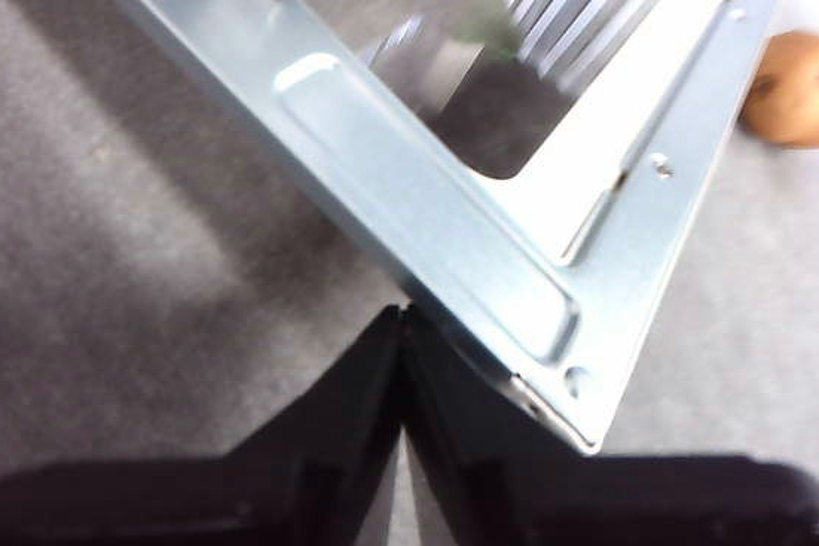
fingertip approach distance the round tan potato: 9.4 inches
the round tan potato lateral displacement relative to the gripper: Right by 8.2 inches
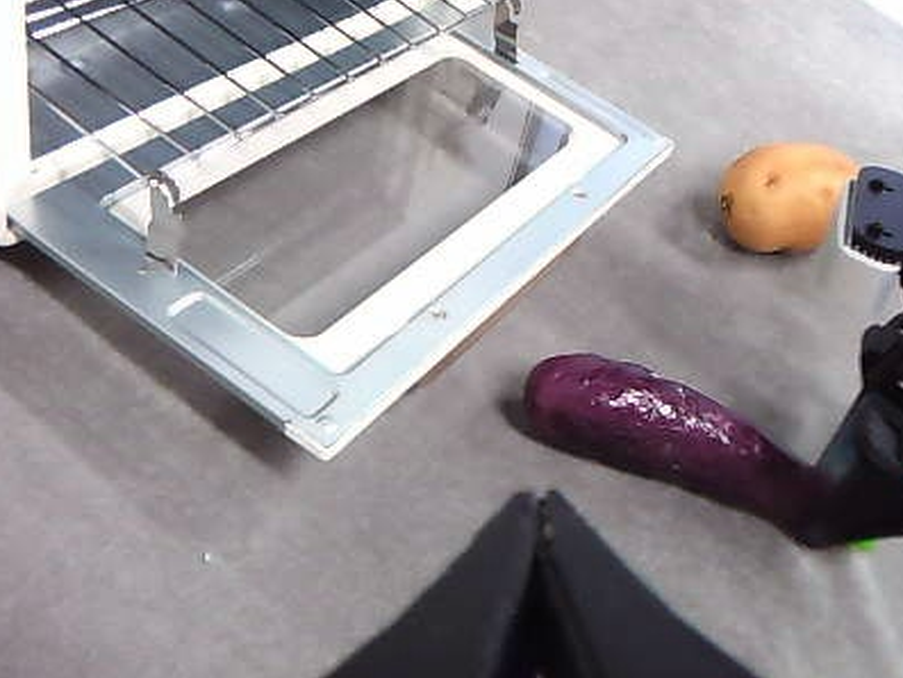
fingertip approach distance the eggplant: 11.5 inches
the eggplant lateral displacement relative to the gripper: Right by 1.3 inches
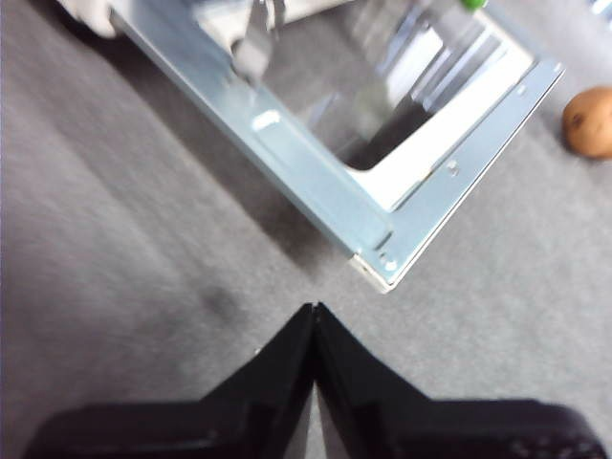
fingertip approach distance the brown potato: 10.6 inches
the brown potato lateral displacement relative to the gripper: Right by 8.9 inches
